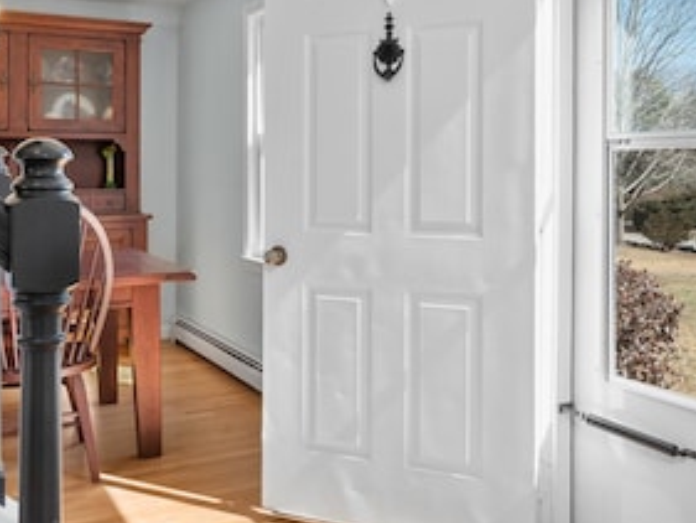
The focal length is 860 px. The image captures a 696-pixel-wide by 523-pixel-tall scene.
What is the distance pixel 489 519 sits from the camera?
8.45 feet

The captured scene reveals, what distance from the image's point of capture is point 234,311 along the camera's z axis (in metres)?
4.93

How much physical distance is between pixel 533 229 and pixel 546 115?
12.9 inches

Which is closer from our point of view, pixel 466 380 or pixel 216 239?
pixel 466 380

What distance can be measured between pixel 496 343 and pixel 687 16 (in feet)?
3.39

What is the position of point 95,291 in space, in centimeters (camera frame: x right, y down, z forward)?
(-93, 10, 320)

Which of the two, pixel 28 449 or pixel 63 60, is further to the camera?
pixel 63 60

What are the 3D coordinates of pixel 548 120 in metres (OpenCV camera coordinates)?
(0.57, -0.41, 2.44)

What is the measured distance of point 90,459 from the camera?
10.7 ft

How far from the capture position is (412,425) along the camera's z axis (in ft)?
8.76

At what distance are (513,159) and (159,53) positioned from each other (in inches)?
155

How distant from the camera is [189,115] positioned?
18.5ft

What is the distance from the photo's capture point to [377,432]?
2.71 meters

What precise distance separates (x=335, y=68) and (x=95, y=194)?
330cm

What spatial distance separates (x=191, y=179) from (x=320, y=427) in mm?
3152

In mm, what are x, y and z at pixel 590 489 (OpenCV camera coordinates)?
(698, 649, 2552)

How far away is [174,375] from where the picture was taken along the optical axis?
4898mm

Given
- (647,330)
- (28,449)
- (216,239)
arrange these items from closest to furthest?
(28,449), (647,330), (216,239)

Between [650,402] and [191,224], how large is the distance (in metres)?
3.80

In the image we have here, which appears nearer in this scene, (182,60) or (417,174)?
(417,174)

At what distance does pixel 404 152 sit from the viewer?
102 inches

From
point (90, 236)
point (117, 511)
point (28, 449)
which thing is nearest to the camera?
point (28, 449)

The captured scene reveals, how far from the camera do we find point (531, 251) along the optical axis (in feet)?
8.01
